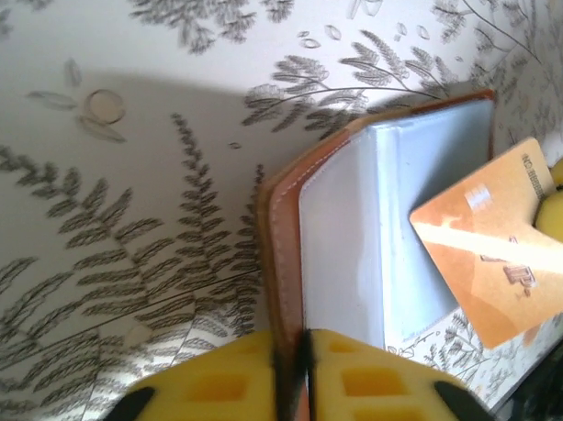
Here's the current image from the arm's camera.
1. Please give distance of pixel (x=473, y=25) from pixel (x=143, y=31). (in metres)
I'd say 0.145 m.
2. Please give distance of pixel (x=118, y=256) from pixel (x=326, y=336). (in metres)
I'd say 0.054 m.
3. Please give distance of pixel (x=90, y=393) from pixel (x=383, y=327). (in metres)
I'd say 0.110 m.
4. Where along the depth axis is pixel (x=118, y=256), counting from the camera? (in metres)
About 0.088 m from the camera.
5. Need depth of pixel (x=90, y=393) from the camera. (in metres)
Approximately 0.091 m.
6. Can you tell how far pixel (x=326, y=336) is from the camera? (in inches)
Somewhere near 3.3 in.
